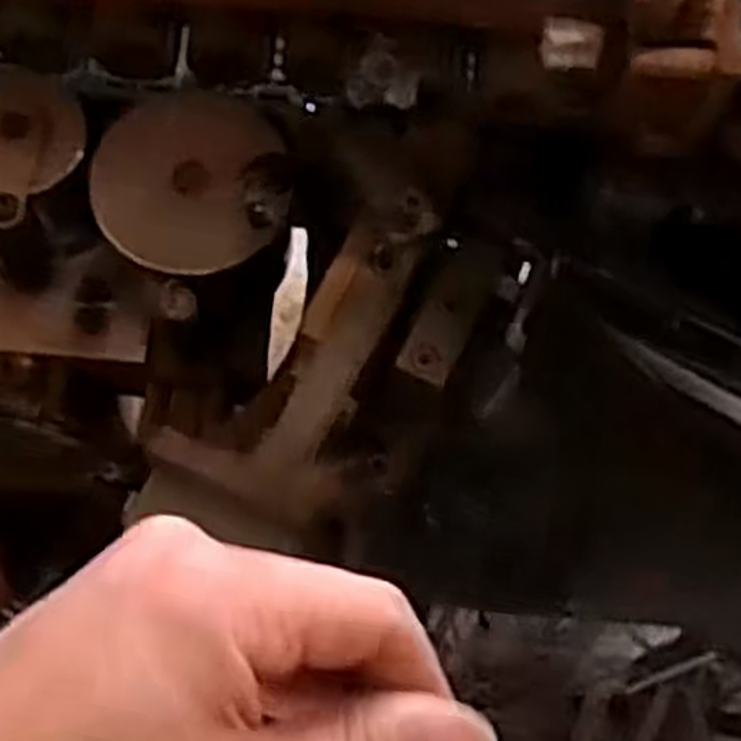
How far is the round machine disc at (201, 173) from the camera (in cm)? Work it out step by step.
Edges: (88, 183), (290, 184)
True span ≈ 10.0 cm
Apparent span = √((290 − 88)² + (184 − 183)²) = 202 px
Focal length ≈ 1140 px
Distance = focal length × true span ÷ apparent span = 1140 × 10.0 ÷ 202 = 56.4 cm
